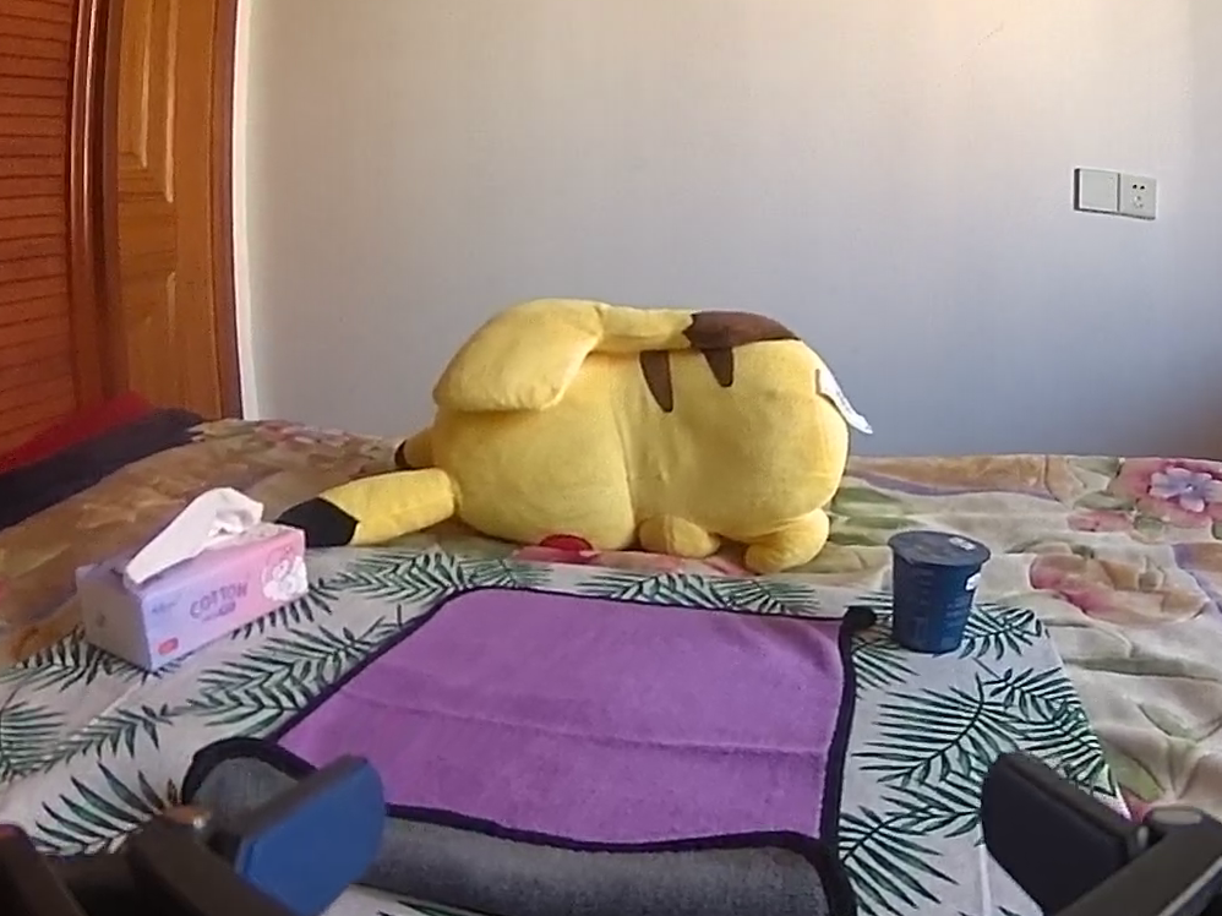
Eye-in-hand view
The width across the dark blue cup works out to 5 centimetres.
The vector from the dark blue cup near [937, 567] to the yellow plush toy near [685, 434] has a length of 30 centimetres.
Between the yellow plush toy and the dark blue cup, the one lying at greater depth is the yellow plush toy.
